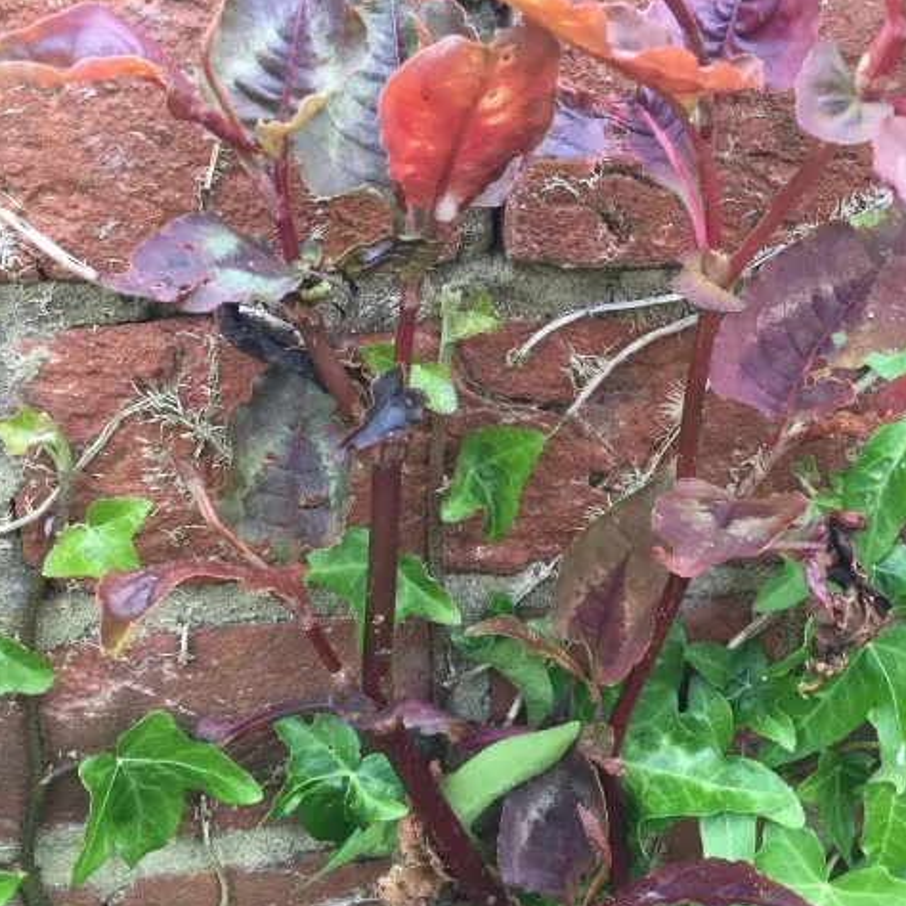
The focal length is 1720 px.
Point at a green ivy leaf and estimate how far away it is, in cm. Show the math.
Location: (150, 790)
Edge pixels: (71, 872), (216, 748)
Size in pixels = sqrt((216 - 71)**2 + (872 - 748)**2) = 191 px
True size ~ 4.6 cm
Depth = focal length * true size / size in pixels = 1720 * 4.6 / 191 = 41.4 cm
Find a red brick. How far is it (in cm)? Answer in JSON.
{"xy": [742, 129], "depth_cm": 42.0}
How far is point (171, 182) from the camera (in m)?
0.396
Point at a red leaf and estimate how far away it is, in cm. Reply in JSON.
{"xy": [612, 35], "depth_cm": 29.9}
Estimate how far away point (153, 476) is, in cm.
42.0
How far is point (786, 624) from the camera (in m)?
0.465
